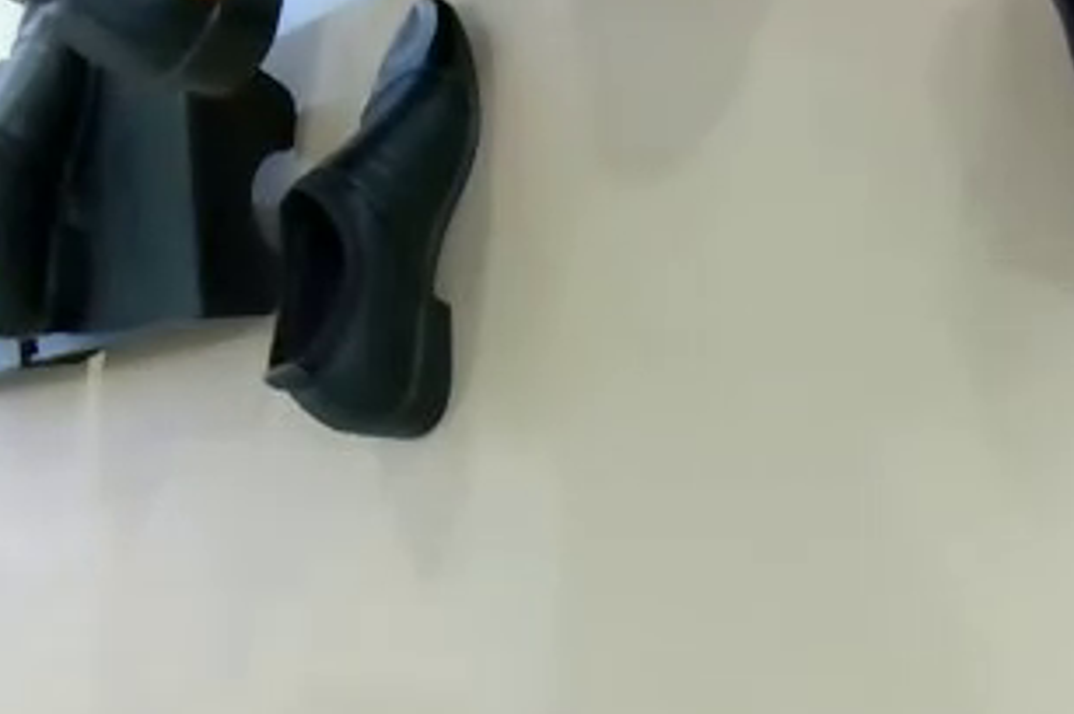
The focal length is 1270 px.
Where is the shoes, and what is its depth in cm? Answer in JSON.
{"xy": [379, 218], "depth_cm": 64.1}
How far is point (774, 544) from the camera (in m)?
0.56
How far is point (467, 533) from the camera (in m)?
0.67
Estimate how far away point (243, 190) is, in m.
0.78
